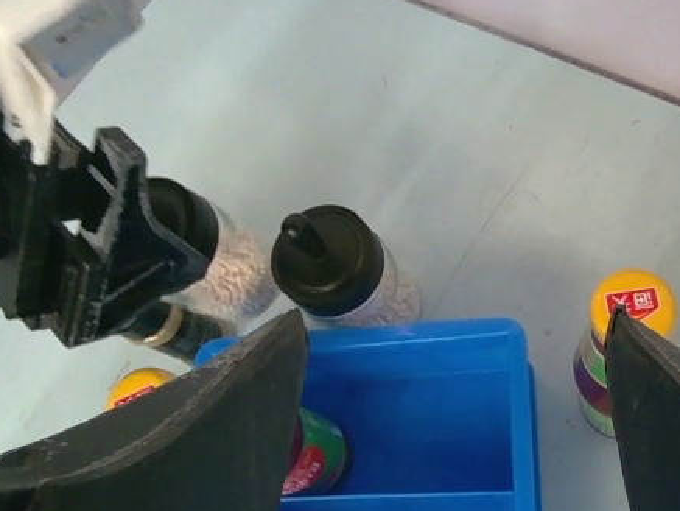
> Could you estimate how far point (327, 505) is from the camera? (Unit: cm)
Approximately 41.4 cm.
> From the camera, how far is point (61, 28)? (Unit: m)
It's about 0.245 m away.
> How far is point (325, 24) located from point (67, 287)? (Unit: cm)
Approximately 39.2 cm.
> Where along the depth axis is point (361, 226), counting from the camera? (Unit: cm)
Point (361, 226) sits about 38.9 cm away.
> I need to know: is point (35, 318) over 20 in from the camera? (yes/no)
no
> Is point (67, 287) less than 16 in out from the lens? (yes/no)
yes
